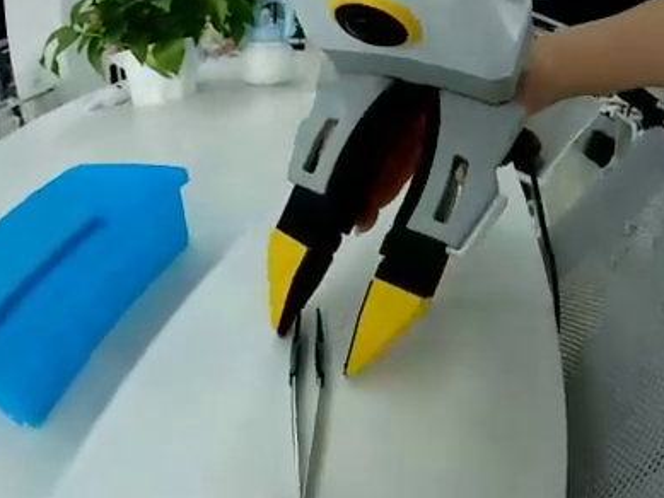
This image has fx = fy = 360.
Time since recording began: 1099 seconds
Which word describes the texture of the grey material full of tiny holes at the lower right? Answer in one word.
Mesh
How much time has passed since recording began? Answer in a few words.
1099 seconds
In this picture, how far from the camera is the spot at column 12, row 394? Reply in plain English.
The z-distance from the camera to the spot at column 12, row 394 is 0.099m.
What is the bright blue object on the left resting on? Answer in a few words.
A white table
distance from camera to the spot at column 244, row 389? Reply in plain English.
The spot at column 244, row 389 appears at a camera distance of 0.149m.
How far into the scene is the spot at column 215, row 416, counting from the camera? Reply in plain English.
The depth of the spot at column 215, row 416 is 0.136m.
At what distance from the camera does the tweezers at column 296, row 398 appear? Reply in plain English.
The tweezers at column 296, row 398 lies at roughly 0.146m from the camera.
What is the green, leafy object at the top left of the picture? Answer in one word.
Plant
